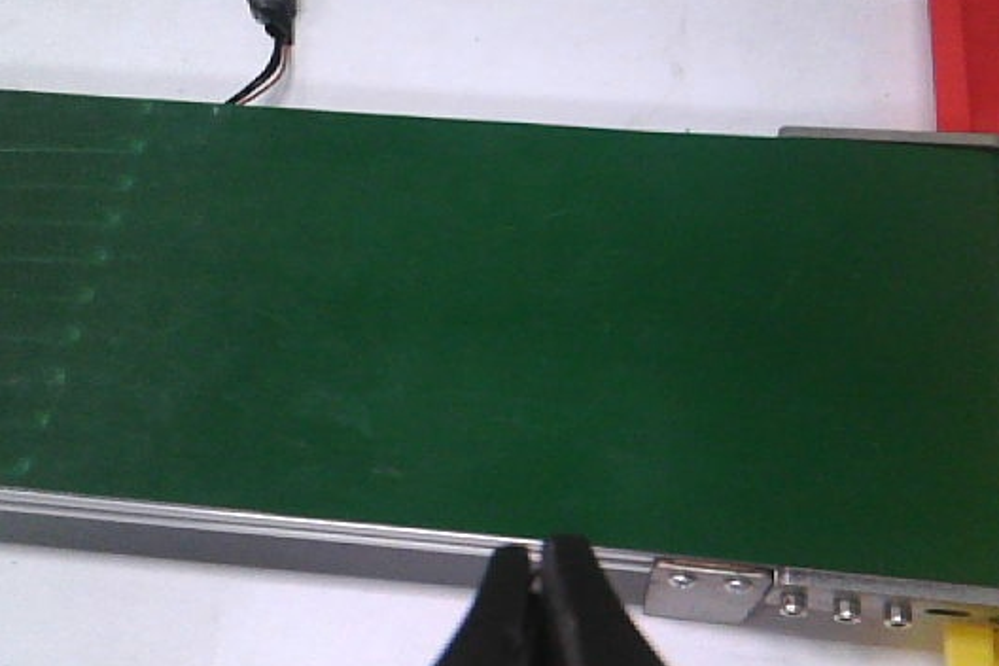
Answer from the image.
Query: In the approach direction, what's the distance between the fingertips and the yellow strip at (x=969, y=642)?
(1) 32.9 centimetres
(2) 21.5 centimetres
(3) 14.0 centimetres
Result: 3
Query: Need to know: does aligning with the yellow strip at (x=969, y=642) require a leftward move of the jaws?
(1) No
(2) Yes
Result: 1
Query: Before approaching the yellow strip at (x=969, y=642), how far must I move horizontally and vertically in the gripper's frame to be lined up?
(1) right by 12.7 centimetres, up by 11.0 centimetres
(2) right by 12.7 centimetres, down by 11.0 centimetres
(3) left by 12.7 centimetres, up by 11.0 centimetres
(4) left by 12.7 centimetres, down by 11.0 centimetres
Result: 2
